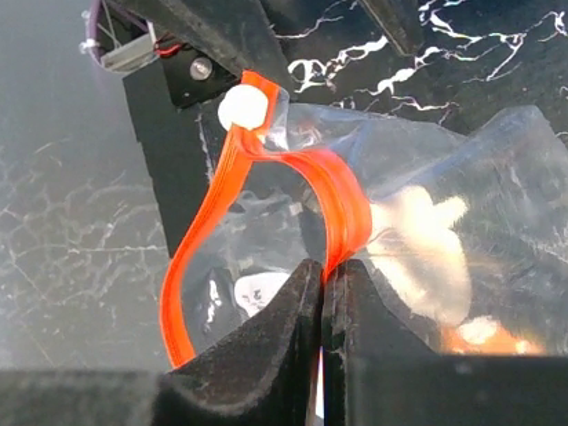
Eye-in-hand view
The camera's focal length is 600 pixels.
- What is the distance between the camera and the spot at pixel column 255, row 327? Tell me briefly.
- 10.1 centimetres.
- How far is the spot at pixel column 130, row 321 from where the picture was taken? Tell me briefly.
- About 48.9 centimetres from the camera.
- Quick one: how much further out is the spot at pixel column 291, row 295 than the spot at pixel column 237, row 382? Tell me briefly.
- 4.3 centimetres farther.
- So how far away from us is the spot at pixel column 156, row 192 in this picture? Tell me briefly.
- 49.9 centimetres.
